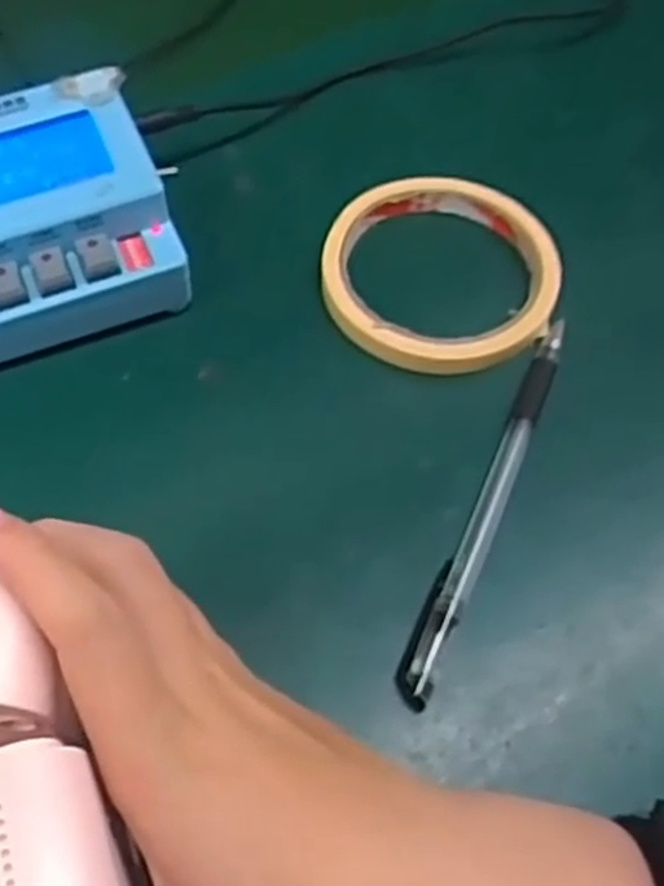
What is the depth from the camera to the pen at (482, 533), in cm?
32.8
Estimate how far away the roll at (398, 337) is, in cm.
37.6
